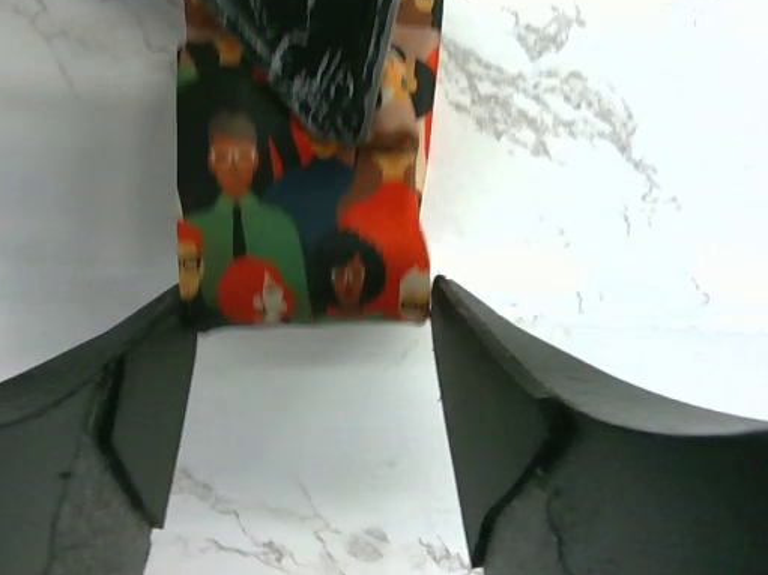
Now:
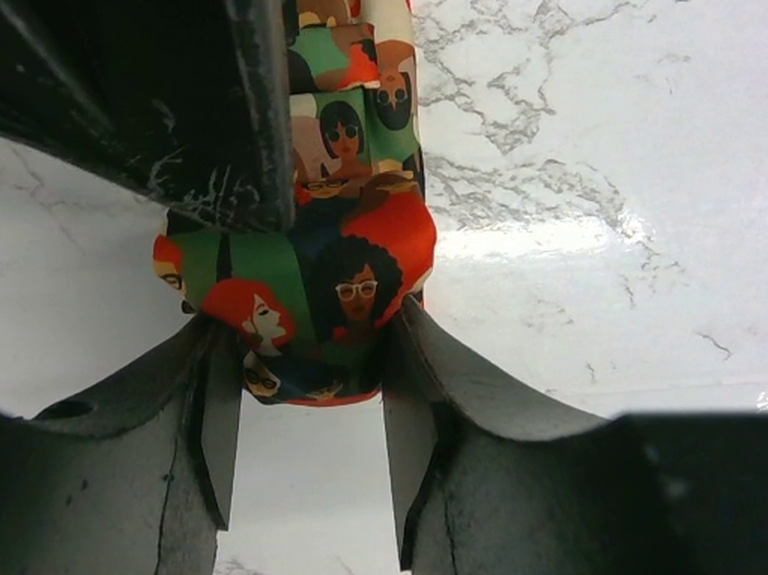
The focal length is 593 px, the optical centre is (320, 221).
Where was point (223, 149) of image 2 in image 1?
moved
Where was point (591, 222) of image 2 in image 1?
[602, 144]
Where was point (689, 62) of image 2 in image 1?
out of view
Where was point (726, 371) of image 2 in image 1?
[703, 317]
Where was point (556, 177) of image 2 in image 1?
[577, 92]
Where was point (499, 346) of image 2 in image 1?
[496, 261]
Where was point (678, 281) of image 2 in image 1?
[674, 218]
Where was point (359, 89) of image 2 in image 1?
moved
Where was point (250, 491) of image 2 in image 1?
[214, 392]
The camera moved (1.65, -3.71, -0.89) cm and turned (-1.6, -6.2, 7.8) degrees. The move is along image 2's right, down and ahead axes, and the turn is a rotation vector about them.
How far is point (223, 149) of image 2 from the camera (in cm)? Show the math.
In image 1: it moved, so can't triangulate
Depth ≈ 7.7 cm
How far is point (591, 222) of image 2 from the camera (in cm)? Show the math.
In image 1: (602, 144)
Lens distortion: small
With the camera's turn undone = (602, 144) rotated by (1.6, 6.2, -7.8) degrees = (671, 77)
Parallax in y = 77 − 222 = -145 px
Pixels from centre = 77 − 221 = -144 px
Depth = (focal length × move down − pixels from centre × move ahead) / parallax = (593 × (-3.71) − (-144) × (-0.89)) / (-145) = (-2200.03 − 128.16) / (-145) = -2328.19 / (-145) = 16.1 cm
